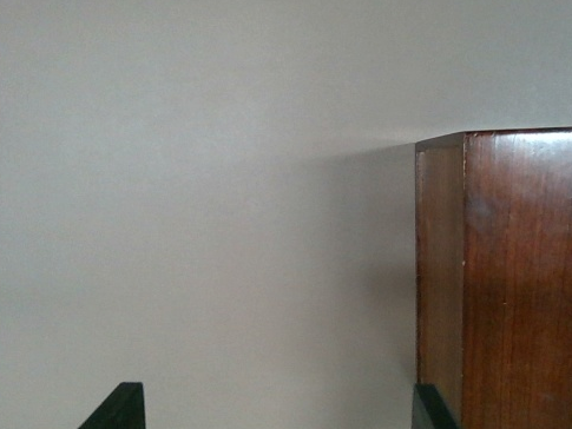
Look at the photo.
Question: Need depth of the box at (563, 303) from the camera. Roughly is fine.
Answer: 0.39 m from the camera.

Question: For the spot at pixel (491, 298) and the spot at pixel (493, 77), which is farther from the camera?
Answer: I'd go with the spot at pixel (493, 77).

Question: Estimate depth: the spot at pixel (386, 312). Roughly is fine.
Answer: It's about 0.62 m away.

Question: is the spot at pixel (124, 409) more distant from the lens than the spot at pixel (466, 107)
Answer: No.

Question: The spot at pixel (433, 159) is how far from the camera? Roughly is fine.
Answer: That's 0.49 m.

Question: Less than 0.3 m between the lens and the spot at pixel (354, 58)?
Answer: No.

Question: Estimate the real-world distance between the spot at pixel (493, 77) and the box at (563, 303). Roughly is fine.
Answer: The distance is about 0.31 m.

